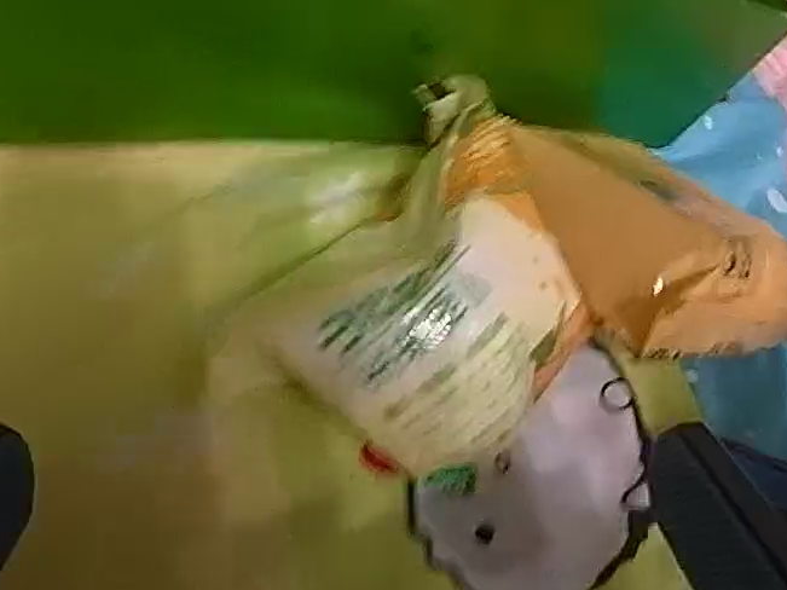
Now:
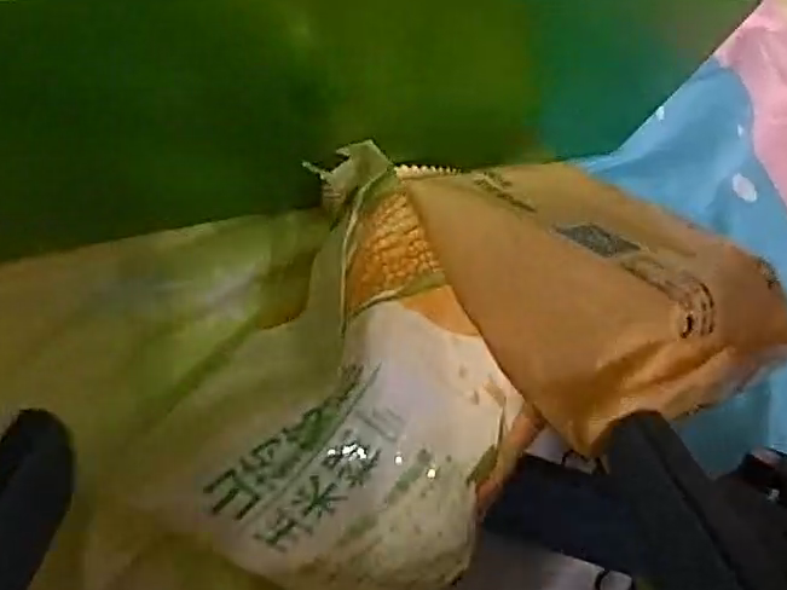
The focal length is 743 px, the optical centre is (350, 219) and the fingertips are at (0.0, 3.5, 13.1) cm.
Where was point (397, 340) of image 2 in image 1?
[485, 225]
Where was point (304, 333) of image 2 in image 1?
[402, 227]
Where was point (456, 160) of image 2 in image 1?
[535, 118]
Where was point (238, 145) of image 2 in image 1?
[358, 77]
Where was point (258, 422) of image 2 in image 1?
[365, 281]
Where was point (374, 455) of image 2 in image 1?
[462, 311]
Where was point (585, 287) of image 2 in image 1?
[644, 219]
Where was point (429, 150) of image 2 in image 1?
[514, 103]
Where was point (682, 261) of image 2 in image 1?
[727, 218]
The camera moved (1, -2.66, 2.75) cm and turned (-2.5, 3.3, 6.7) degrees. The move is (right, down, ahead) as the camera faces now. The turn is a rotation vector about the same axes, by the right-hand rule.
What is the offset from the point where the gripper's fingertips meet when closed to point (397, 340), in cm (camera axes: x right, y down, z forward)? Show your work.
Same point in image 1: (485, 225)
Lens distortion: small
Corrected for the turn = (485, 225) rotated by (2.5, -3.3, -6.7) degrees = (439, 180)
Parallax in y = 180 − 340 = -160 px
Pixels from centre = 180 − 219 = -39 px
Depth = (focal length × move down − pixels from centre × move ahead) ÷ parallax = (743 × (-2.66) − (-39) × 2.75) ÷ (-160) = (-1976.38 − (-107.25)) ÷ (-160) = -1869.13 ÷ (-160) = 11.7 cm
Right of the camera = (x − centre x) × depth ÷ focal length = (397 − 350) × 11.7 ÷ 743 = 0.7 cm
Down from the camera = (y − centre y) × depth ÷ focal length = (340 − 219) × 11.7 ÷ 743 = 1.9 cm
From the fingertips = (right, down, depth) − fingertips = (0.7, 1.9, 11.7) − (0.0, 3.5, 13.1) = (0.7, -1.6, -1.4) cm
Between the fingers? no
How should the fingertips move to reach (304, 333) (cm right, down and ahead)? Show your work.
Same point in image 1: (402, 227)
Lens distortion: small
Corrected for the turn = (402, 227) rotated by (2.5, -3.3, -6.7) degrees = (358, 191)
Parallax in y = 191 − 333 = -142 px
Pixels from centre = 191 − 219 = -28 px
Depth = (focal length × move down − pixels from centre × move ahead) ÷ parallax = (743 × (-2.66) − (-28) × 2.75) ÷ (-142) = (-1976.38 − (-77)) ÷ (-142) = -1899.38 ÷ (-142) = 13.4 cm
Right of the camera = (x − centre x) × depth ÷ focal length = (304 − 350) × 13.4 ÷ 743 = -0.8 cm
Down from the camera = (y − centre y) × depth ÷ focal length = (333 − 219) × 13.4 ÷ 743 = 2.1 cm
From the fingertips = (right, down, depth) − fingertips = (-0.8, 2.1, 13.4) − (0.0, 3.5, 13.1) = (-0.8, -1.4, 0.3) cm
Between the fingers? maybe
